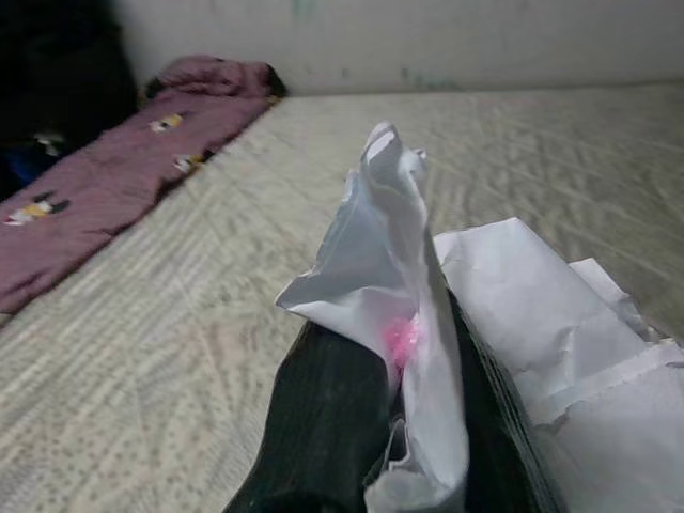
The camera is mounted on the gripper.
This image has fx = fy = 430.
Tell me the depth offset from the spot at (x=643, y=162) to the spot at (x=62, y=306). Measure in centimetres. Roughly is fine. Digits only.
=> -11
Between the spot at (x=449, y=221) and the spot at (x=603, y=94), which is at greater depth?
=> spot at (x=603, y=94)
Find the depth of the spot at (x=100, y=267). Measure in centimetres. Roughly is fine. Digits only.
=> 74
